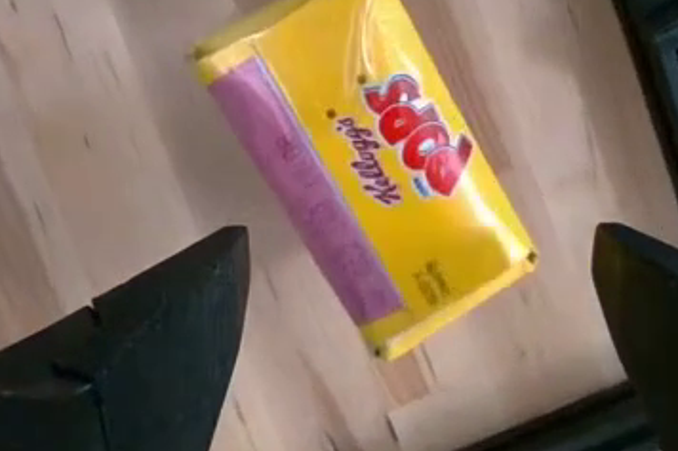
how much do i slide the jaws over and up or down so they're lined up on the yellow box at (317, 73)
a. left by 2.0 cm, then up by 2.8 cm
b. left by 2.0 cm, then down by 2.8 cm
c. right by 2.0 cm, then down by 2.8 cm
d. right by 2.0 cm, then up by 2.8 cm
a

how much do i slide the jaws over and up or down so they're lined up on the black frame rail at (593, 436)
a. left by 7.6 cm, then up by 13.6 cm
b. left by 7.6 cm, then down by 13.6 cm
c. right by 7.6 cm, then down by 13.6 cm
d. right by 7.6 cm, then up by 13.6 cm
c

